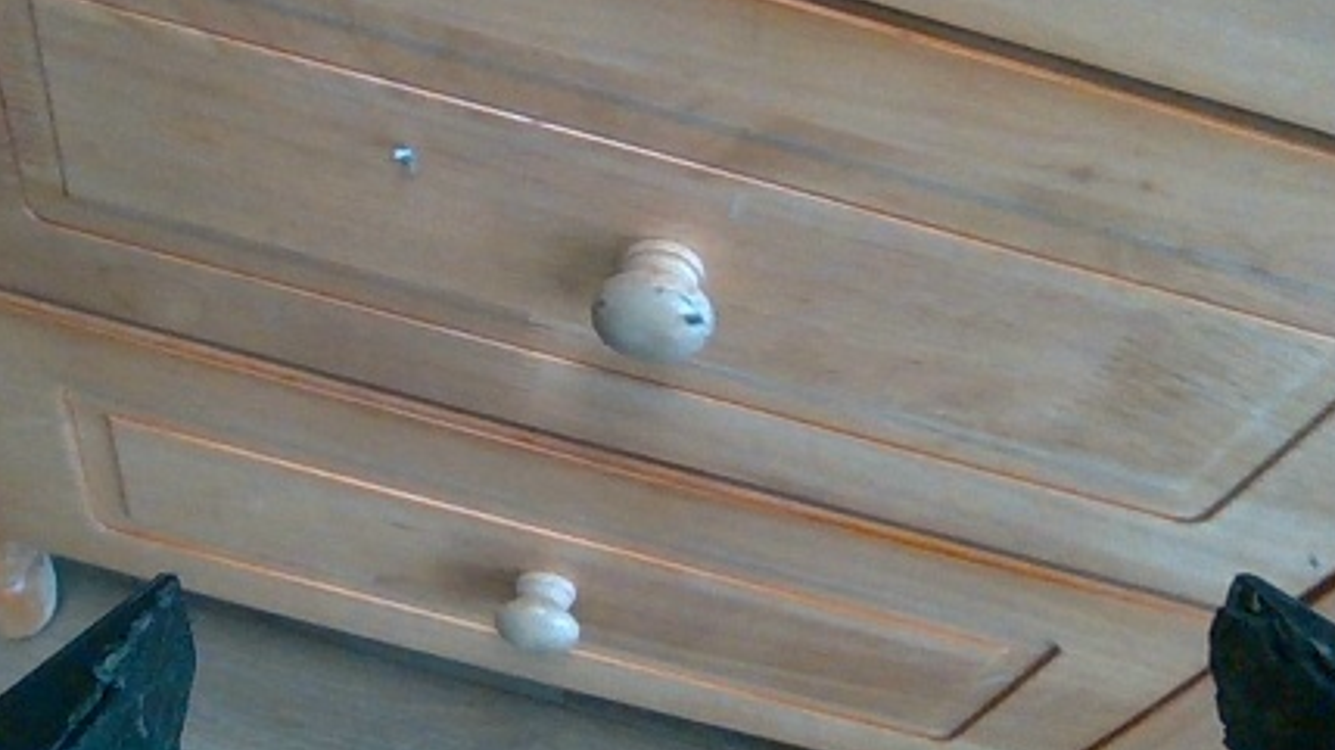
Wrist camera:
* **the round pale knob at pixel (651, 312) measured width:** 0.022m
* **the round pale knob at pixel (651, 312) vs the drawer at pixel (300, 493) farther:** The drawer
